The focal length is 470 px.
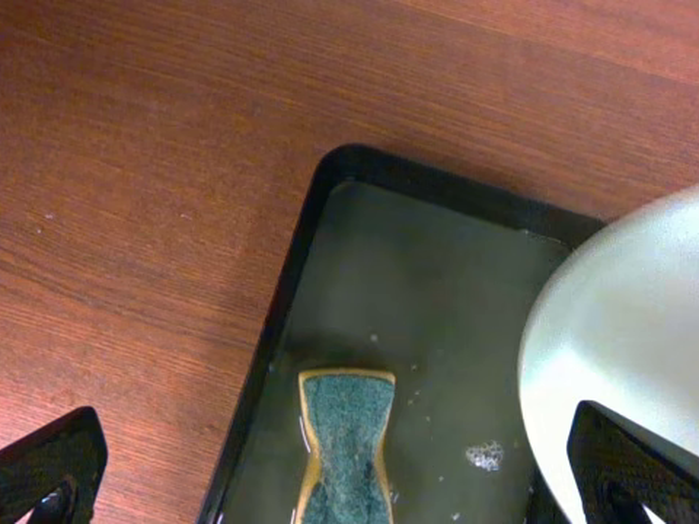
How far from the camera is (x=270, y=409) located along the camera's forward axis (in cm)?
28.4

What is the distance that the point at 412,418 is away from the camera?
288 millimetres

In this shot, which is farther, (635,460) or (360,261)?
(360,261)

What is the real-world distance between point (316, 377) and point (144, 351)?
112 millimetres

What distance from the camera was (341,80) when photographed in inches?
13.17

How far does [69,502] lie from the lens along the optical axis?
0.271 feet

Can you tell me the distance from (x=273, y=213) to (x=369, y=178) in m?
0.067

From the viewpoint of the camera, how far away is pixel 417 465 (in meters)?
0.283

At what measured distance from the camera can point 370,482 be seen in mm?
258

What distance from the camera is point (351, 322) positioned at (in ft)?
0.976

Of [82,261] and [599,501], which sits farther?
[82,261]

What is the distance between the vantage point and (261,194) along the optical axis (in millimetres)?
314

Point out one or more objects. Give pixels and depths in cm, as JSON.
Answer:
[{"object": "sponge", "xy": [347, 446], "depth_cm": 25.9}]

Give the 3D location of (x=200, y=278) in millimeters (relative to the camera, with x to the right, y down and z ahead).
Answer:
(-96, 11, 301)

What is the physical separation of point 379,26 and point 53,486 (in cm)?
34.7

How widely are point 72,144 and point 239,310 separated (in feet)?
0.532

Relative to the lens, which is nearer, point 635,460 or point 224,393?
point 635,460

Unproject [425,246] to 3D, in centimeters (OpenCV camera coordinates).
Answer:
(4.9, -1.0, 30.9)
